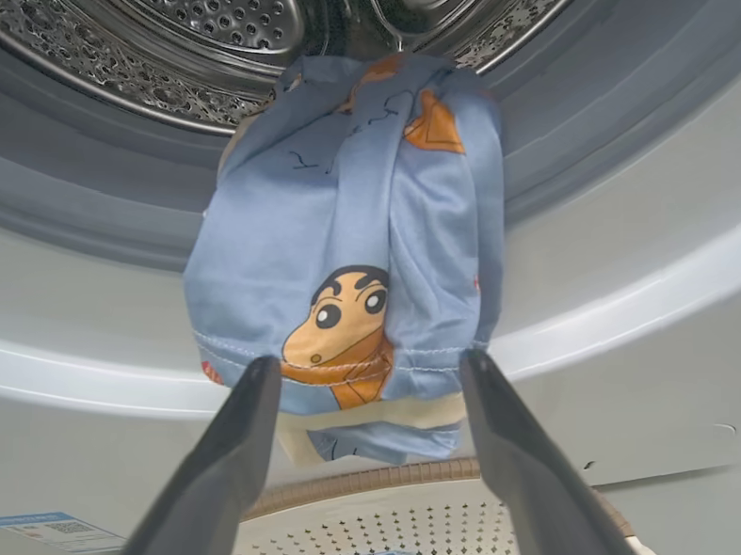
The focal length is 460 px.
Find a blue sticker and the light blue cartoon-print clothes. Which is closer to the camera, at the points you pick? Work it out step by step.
Blue sticker: at (39, 527), depth ≈ 32.5 cm
Light blue cartoon-print clothes: at (351, 262), depth ≈ 14.3 cm
Compare the depths: 14.3 < 32.5
Answer: light blue cartoon-print clothes
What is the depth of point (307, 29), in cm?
39.9
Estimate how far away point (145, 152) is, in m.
0.186
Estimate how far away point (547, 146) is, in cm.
14.5
